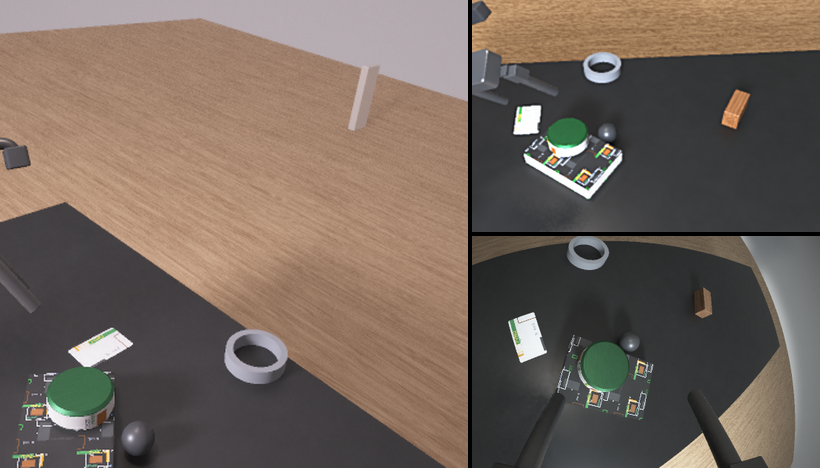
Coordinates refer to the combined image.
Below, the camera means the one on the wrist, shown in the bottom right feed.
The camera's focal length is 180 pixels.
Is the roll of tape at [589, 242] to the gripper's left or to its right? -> Left
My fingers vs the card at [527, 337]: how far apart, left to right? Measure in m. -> Left 0.181 metres
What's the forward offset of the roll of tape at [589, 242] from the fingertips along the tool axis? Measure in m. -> 0.342 metres
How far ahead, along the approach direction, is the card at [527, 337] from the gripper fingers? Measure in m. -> 0.169 metres
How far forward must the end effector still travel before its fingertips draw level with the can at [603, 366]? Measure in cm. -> 13.5 centimetres
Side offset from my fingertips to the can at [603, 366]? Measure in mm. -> Left 35 millimetres
